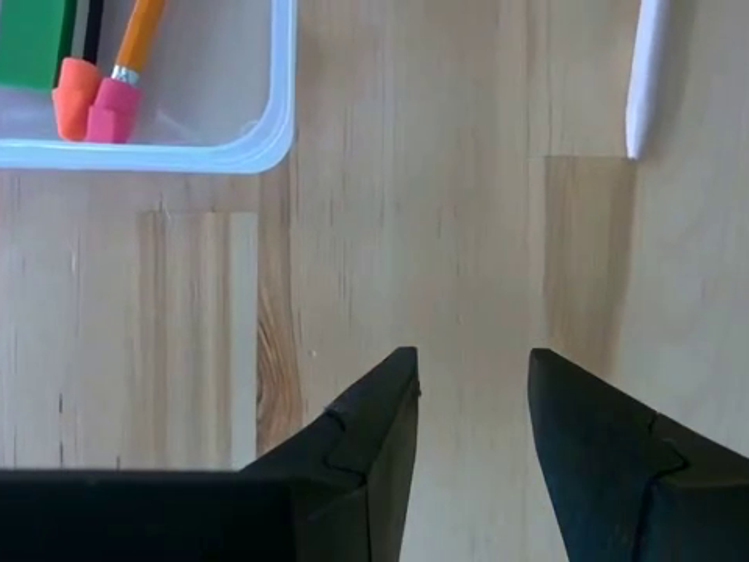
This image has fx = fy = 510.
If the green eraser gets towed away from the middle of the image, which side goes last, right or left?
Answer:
right
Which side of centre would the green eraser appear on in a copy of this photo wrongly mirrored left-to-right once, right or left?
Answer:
right
